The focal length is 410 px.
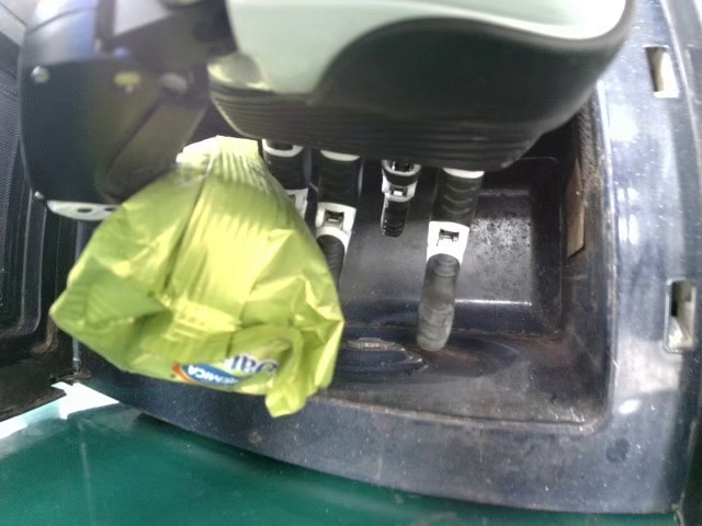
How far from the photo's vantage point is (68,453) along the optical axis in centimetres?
17.3

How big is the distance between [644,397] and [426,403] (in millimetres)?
88

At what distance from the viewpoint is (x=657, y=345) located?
0.419 feet

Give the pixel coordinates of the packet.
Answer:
[210, 275]

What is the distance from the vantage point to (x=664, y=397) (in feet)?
0.409

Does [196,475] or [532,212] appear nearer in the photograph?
[196,475]

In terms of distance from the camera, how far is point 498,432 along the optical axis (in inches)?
5.73

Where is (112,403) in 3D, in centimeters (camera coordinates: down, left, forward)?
(10.5, 19.2, 24.5)

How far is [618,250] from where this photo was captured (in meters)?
0.136

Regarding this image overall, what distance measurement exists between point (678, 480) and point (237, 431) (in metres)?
0.198

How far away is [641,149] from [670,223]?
3.0 centimetres

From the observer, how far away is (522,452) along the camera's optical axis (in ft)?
0.465

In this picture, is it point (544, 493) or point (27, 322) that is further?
point (27, 322)

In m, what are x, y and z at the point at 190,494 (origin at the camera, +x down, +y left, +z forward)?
(0.110, 0.089, 0.159)

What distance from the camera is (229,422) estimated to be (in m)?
0.189

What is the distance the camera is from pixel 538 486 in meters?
0.139

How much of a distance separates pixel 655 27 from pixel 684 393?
0.146 m

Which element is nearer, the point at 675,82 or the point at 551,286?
the point at 675,82
